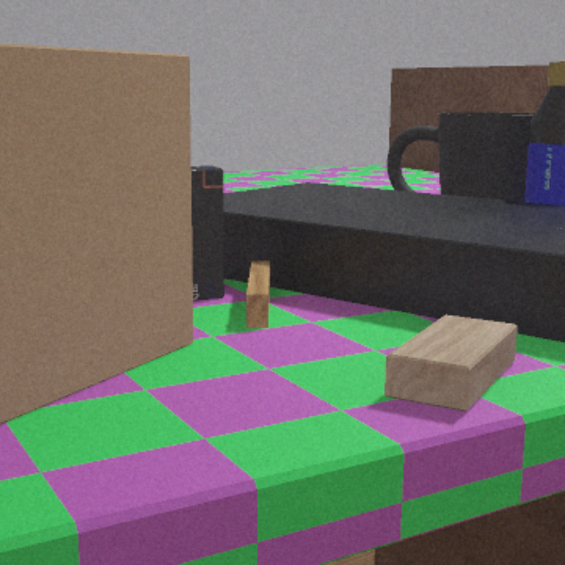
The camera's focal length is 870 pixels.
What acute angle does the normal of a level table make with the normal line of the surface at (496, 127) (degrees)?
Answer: 87 deg
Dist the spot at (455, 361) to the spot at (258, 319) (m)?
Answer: 0.110 m
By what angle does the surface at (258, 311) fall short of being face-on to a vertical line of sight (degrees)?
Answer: 90 deg
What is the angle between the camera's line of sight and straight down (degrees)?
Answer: 77 deg
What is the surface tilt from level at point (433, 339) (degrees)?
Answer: 0 deg
